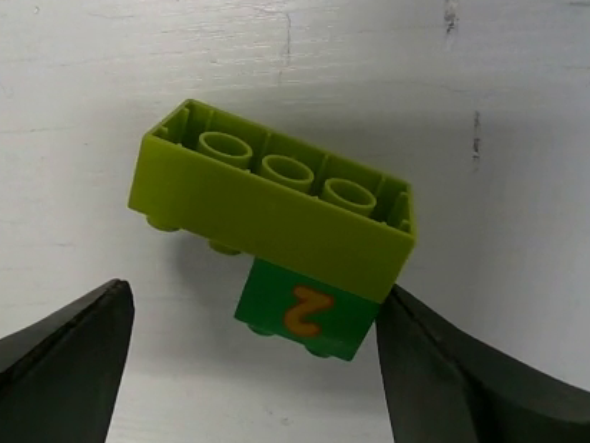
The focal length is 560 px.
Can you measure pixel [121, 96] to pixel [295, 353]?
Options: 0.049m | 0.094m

0.094m

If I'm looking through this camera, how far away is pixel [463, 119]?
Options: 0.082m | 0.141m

0.141m

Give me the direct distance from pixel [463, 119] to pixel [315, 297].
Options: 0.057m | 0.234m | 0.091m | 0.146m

0.057m

